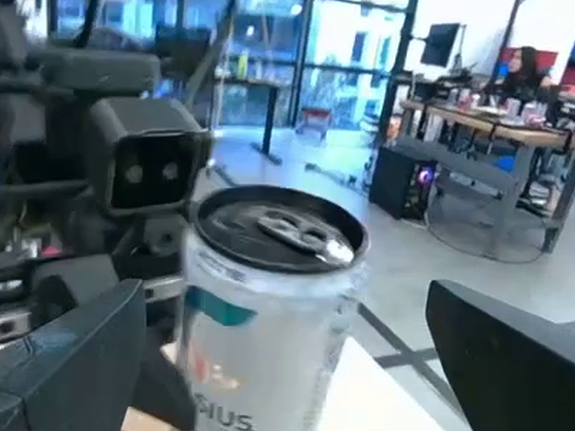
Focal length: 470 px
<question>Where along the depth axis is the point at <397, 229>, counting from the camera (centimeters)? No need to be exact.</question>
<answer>343 cm</answer>
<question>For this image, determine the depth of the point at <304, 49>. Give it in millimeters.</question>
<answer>4835 mm</answer>
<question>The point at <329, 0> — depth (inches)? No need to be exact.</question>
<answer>186 in</answer>
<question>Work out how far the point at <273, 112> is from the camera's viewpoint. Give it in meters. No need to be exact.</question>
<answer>4.74 m</answer>
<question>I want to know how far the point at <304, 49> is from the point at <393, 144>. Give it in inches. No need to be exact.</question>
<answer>69 in</answer>
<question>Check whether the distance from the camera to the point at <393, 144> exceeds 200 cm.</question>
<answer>Yes</answer>
